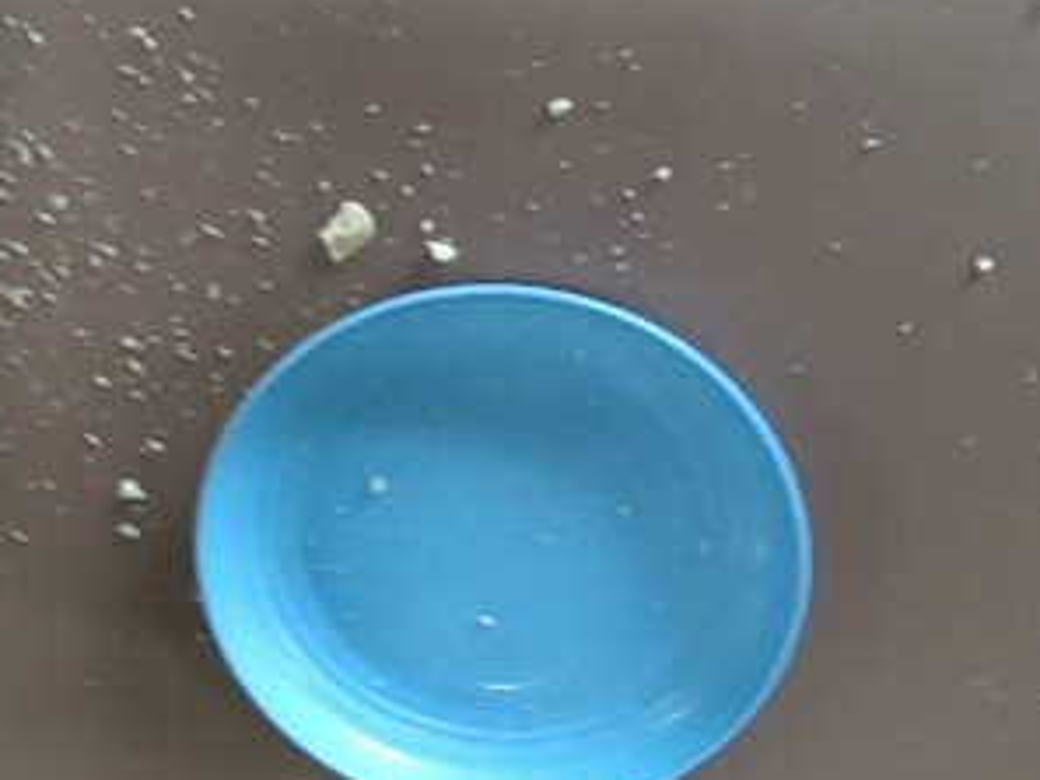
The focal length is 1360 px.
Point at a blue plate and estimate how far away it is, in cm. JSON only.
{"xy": [498, 536], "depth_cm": 45.5}
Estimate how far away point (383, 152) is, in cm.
41.3
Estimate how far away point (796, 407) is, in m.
0.43
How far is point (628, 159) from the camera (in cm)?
40.5
